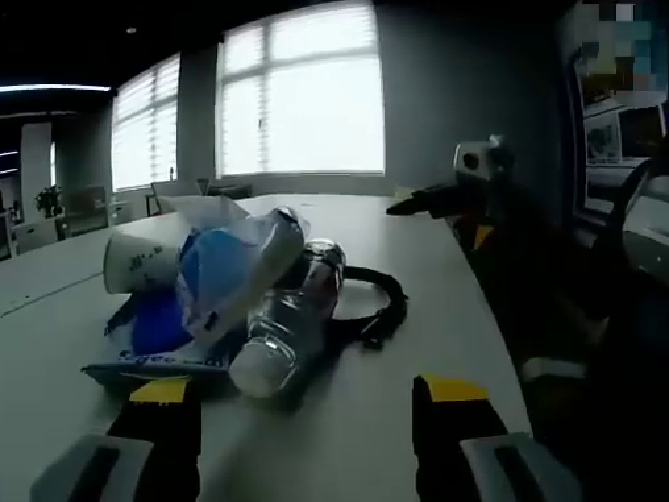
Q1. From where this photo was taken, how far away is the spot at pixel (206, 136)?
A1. 265.8 centimetres

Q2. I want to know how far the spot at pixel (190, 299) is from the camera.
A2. 16.0 centimetres

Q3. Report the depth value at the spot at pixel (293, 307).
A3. 18.6 centimetres

